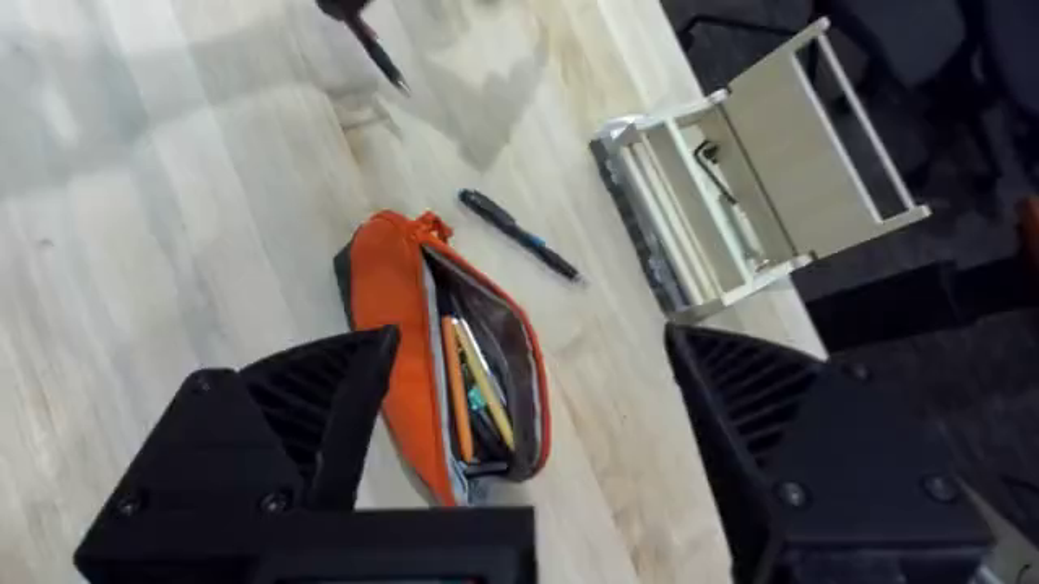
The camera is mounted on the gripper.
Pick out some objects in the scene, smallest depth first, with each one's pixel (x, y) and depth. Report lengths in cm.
1. orange pencil case: [401, 271], 40.9 cm
2. orange pencil: [458, 399], 45.0 cm
3. yellow pencil: [497, 412], 46.0 cm
4. black pen: [476, 201], 52.4 cm
5. white desk organizer: [723, 195], 58.6 cm
6. black office chair: [924, 51], 166.6 cm

